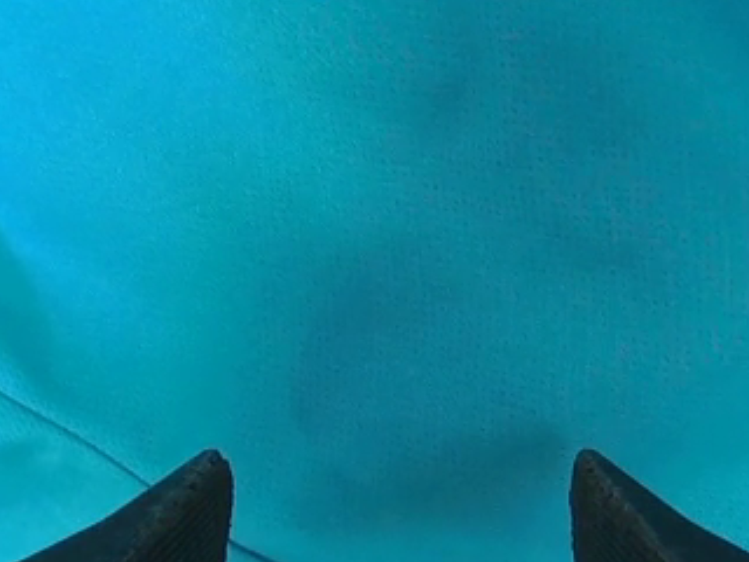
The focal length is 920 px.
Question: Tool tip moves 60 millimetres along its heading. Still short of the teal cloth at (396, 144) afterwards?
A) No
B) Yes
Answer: A

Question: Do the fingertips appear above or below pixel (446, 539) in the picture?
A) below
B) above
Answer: B

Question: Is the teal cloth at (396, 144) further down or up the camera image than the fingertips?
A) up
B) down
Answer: A

